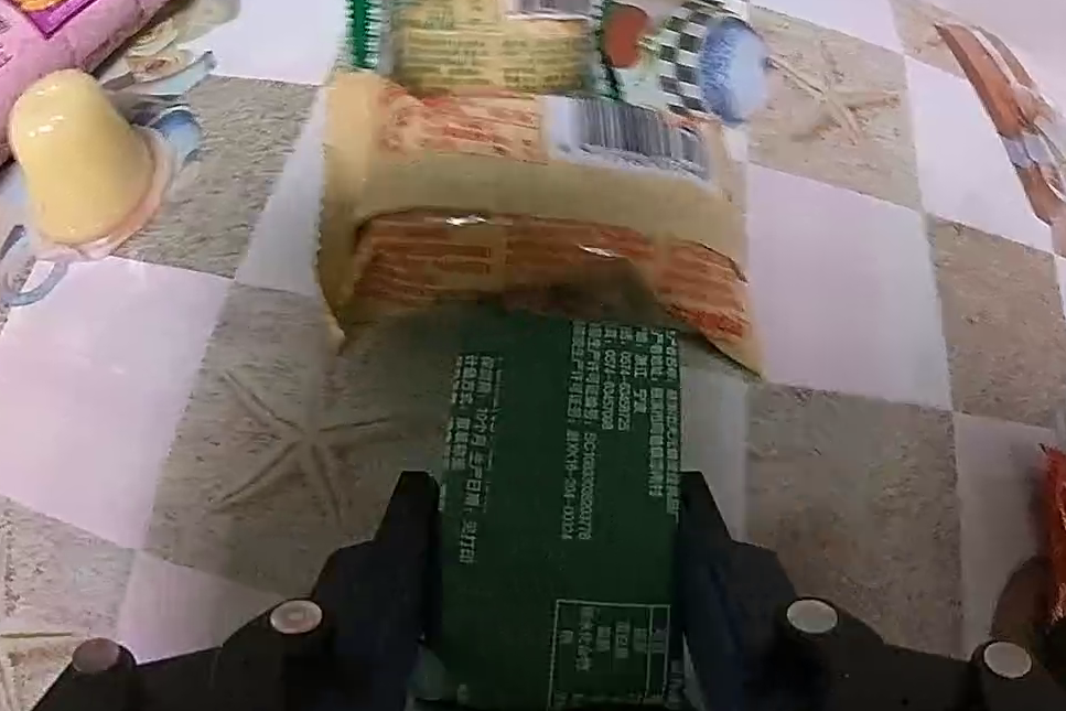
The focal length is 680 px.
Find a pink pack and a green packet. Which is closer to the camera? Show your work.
Pink pack: at (79, 0), depth ~ 14.8 cm
Green packet: at (562, 438), depth ~ 11.2 cm
Comparison: 11.2 < 14.8
Closer: green packet
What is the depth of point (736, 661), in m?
0.073
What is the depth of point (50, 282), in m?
0.139
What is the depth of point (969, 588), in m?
0.131
